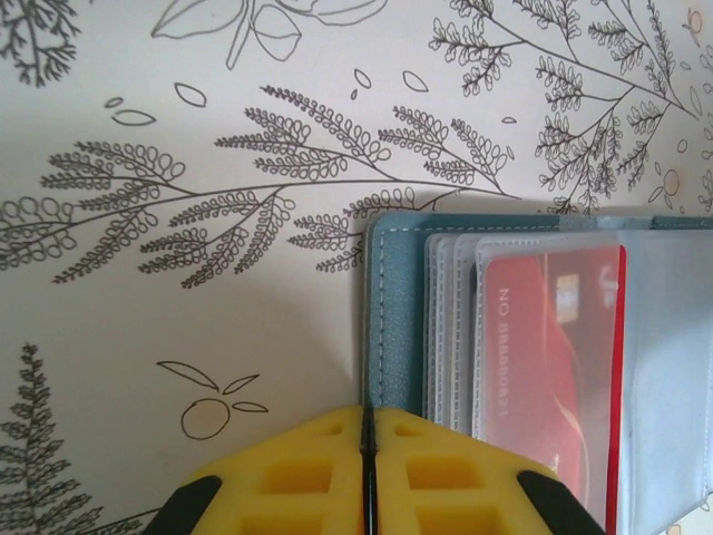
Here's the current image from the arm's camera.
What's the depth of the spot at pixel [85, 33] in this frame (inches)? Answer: 2.6 inches
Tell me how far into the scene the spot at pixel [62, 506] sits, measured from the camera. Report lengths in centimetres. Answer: 7.0 centimetres
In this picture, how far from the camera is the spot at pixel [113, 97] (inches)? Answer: 2.7 inches
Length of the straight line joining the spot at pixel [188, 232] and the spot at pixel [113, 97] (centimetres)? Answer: 2.4 centimetres
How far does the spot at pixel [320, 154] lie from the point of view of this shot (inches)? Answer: 3.4 inches
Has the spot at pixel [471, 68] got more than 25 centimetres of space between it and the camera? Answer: nope
